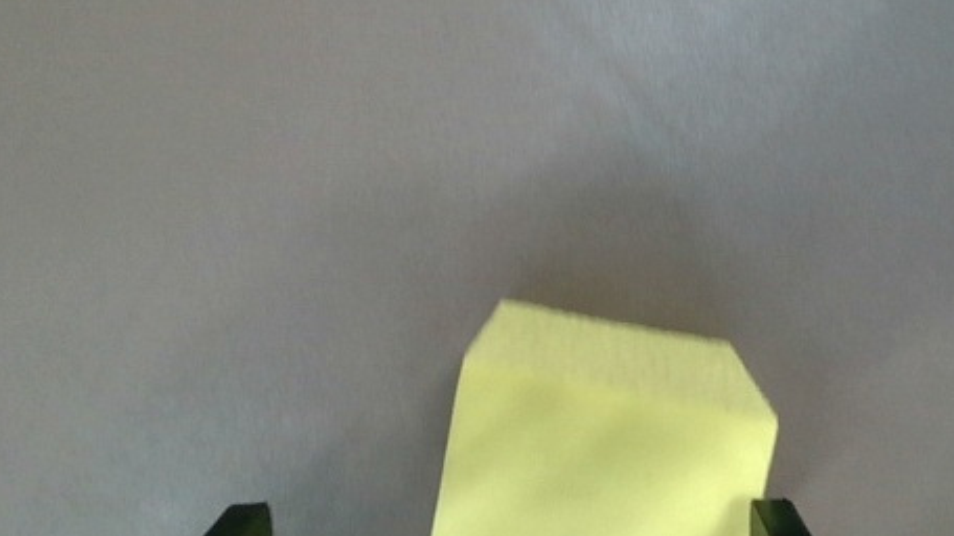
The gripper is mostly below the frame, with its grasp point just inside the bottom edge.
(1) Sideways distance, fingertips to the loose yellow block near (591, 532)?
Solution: Just about 15 millimeters right.
